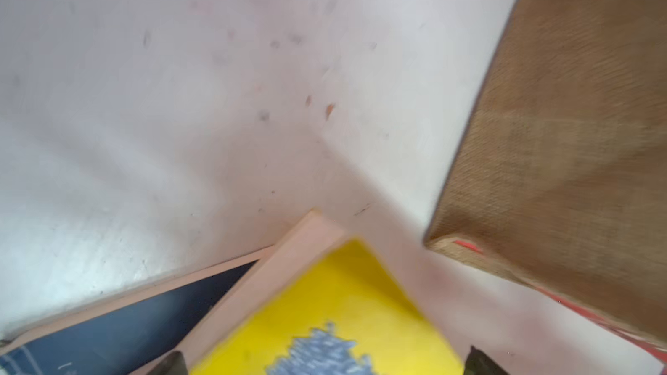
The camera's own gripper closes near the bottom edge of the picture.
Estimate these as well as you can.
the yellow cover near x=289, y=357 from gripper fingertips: 0.8 inches.
